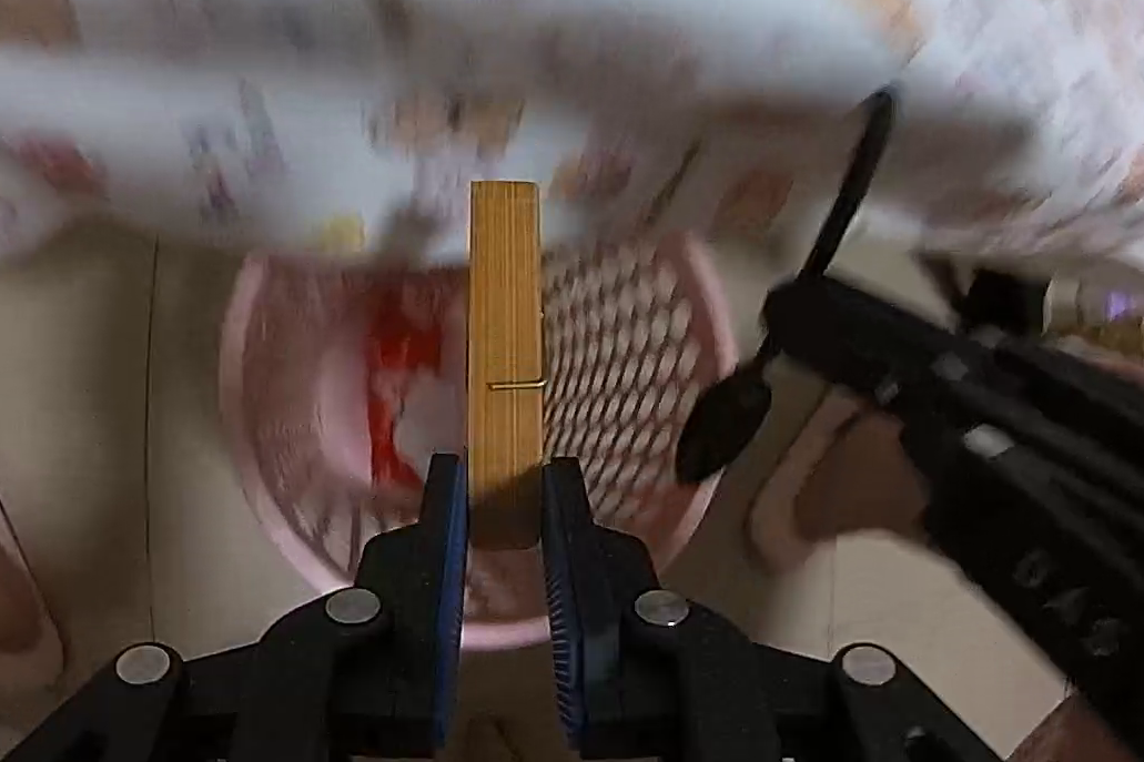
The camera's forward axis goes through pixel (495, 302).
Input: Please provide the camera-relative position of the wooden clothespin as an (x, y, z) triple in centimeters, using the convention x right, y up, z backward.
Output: 0.2, -1.1, -12.9
